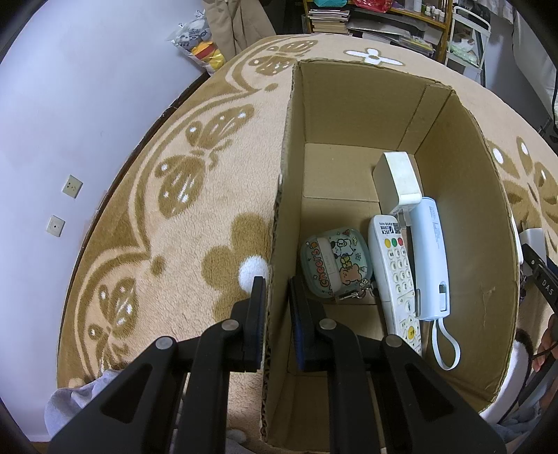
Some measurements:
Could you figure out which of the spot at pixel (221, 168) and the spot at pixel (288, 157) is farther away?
The spot at pixel (221, 168).
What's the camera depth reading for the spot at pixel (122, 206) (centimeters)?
Approximately 27 cm.
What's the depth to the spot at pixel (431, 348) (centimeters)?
Approximately 13 cm.
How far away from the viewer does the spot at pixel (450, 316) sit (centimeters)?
Approximately 12 cm.
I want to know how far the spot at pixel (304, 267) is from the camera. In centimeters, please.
Approximately 16 cm.
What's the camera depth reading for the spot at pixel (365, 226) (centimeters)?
Approximately 19 cm.
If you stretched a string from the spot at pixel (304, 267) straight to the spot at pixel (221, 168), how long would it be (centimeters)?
Approximately 16 cm.
